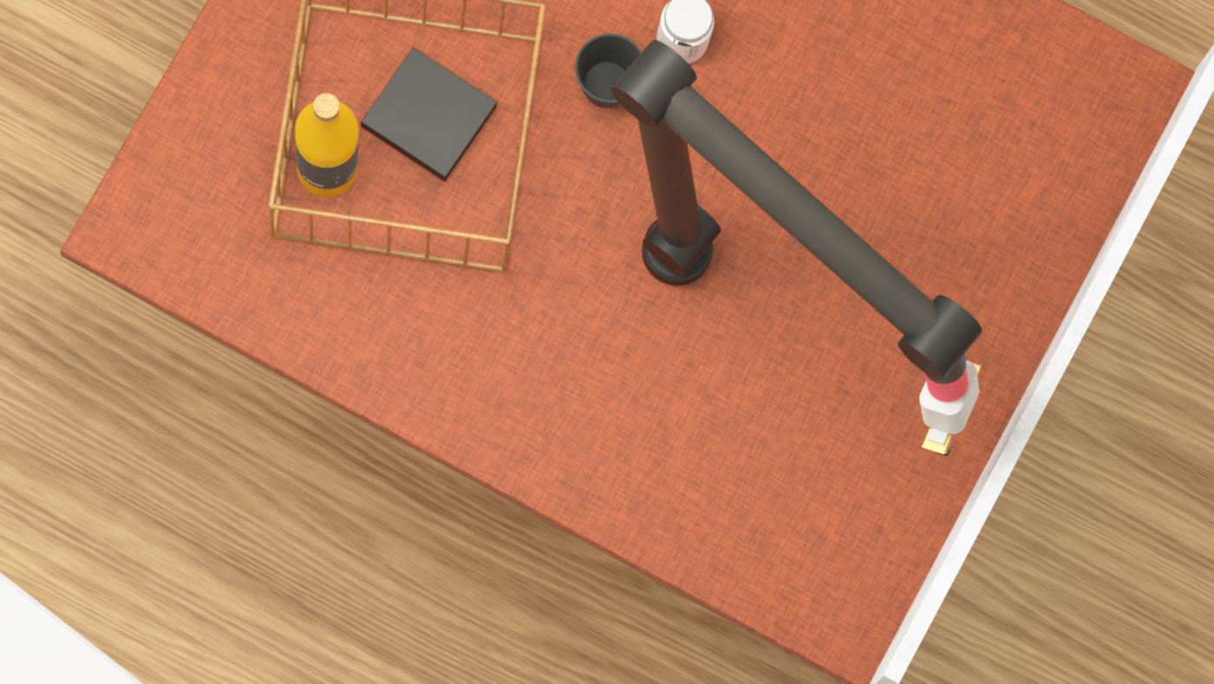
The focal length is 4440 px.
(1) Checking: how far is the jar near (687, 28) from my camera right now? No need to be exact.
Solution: 5.5 meters
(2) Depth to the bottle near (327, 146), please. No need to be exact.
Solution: 5.3 meters
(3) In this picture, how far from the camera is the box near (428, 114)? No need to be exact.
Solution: 5.5 meters
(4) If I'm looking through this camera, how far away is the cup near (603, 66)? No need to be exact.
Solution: 5.5 meters
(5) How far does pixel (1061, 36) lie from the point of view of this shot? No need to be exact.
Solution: 5.6 meters
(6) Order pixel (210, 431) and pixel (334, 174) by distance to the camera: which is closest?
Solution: pixel (334, 174)
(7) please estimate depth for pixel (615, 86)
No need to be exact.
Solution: 4.9 meters
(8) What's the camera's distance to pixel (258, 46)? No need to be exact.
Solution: 5.5 meters
